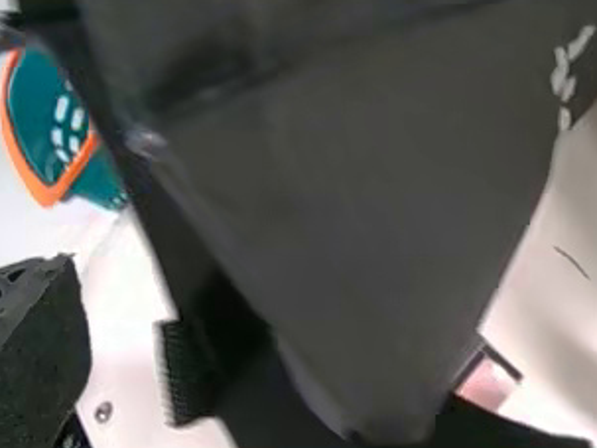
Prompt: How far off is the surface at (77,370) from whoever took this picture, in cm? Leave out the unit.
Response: 12.0

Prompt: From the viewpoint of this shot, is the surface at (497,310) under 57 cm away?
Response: Yes

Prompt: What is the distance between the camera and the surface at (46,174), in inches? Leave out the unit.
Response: 27.4

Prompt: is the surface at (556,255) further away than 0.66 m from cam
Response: No

